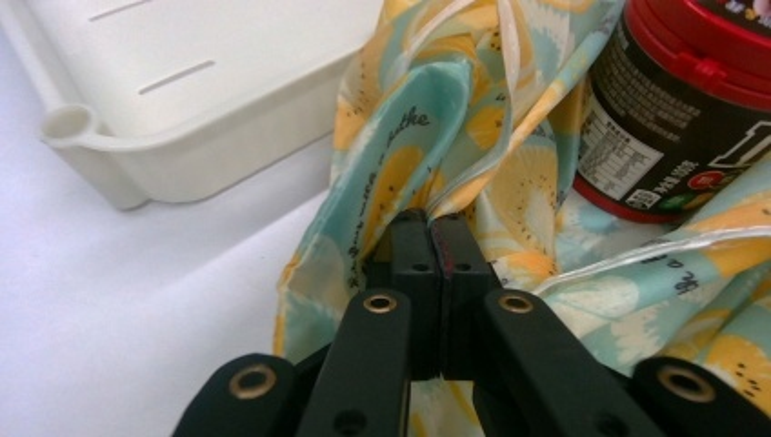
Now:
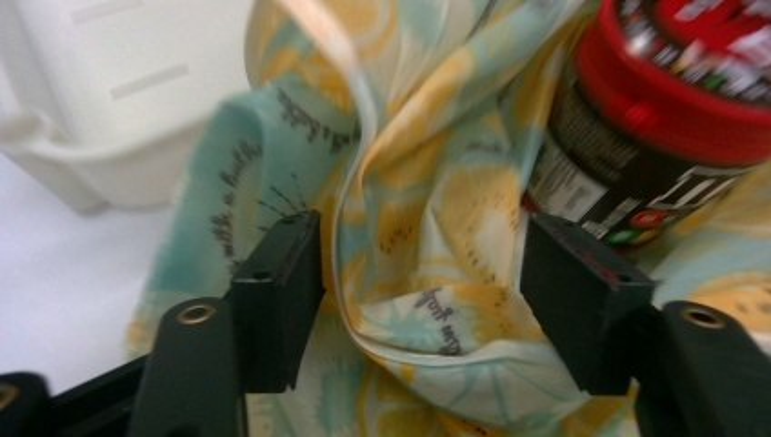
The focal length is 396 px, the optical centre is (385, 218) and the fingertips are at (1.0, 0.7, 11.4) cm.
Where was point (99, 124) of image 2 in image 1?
[128, 121]
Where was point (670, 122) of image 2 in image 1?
[741, 75]
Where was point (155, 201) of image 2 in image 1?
[200, 194]
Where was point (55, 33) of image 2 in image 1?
[72, 32]
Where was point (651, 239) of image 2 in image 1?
[704, 202]
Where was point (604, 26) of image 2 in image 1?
out of view
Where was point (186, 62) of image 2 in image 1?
[209, 57]
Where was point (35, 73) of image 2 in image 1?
[57, 74]
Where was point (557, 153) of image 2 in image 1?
[607, 121]
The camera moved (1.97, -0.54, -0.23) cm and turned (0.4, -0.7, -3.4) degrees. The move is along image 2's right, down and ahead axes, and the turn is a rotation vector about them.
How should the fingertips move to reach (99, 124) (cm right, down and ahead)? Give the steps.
In image 1: (128, 121)
Lens distortion: small
Corrected for the turn = (128, 121) rotated by (-0.4, 0.7, 3.4) degrees = (141, 110)
Parallax in x = 141 - 99 = 42 px
Pixels from centre = 141 - 385 = -244 px
Depth = (focal length * move right - pixels from centre * move ahead) / parallax = (396 * 1.97 - (-244) * (-0.23)) / 42 = (780.12 - 56.12) / 42 = 724 / 42 = 17.2 cm
Right of the camera ≈ -12.6 cm
Down from the camera ≈ -4.1 cm
From the fingertips = (right, down, depth) - fingertips = (-12.6, -4.1, 17.2) - (1.0, 0.7, 11.4) = (-13.6, -4.8, 5.8) cm
Is that point where the fingertips would close? no
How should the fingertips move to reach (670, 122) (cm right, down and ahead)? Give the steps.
In image 1: (741, 75)
Lens distortion: small
Corrected for the turn = (741, 75) rotated by (-0.4, 0.7, 3.4) degrees = (757, 98)
Parallax in x = 757 - 670 = 87 px
Pixels from centre = 757 - 385 = 372 px
Depth = (focal length * move right - pixels from centre * move ahead) / parallax = (396 * 1.97 - 372 * (-0.23)) / 87 = (780.12 - (-85.56)) / 87 = 865.68 / 87 = 10.0 cm
Right of the camera = (x - centre x) * depth / focal length = (670 - 385) * 10.0 / 396 = 7.2 cm
Down from the camera = (y - centre y) * depth / focal length = (122 - 218) * 10.0 / 396 = -2.4 cm
From the fingertips = (right, down, depth) - fingertips = (7.2, -2.4, 10.0) - (1.0, 0.7, 11.4) = (6.2, -3.1, -1.4) cm
Is that point where the fingertips would close? no
